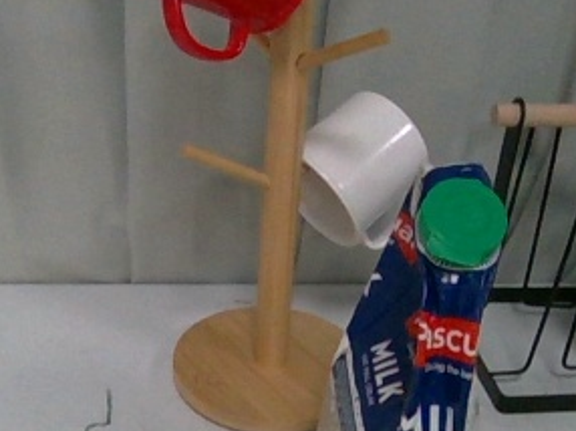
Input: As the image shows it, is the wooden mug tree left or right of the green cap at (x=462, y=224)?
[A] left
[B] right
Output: [A] left
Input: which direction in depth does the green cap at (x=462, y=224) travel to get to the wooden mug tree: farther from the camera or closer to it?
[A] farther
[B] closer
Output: [A] farther
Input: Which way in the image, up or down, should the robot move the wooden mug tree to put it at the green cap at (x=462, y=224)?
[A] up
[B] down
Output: [A] up
